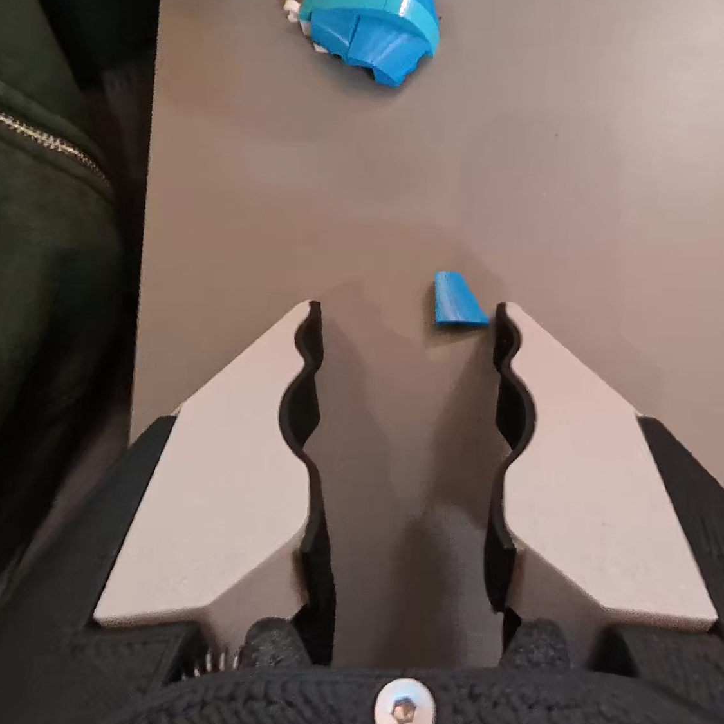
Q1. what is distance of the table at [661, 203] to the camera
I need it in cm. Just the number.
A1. 15.0

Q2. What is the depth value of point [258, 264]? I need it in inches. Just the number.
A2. 6.7

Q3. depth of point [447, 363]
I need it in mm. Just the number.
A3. 153

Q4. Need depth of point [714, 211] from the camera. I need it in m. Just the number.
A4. 0.146

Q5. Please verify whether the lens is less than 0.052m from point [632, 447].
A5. Nope.

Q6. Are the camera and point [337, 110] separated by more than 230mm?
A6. Nope.

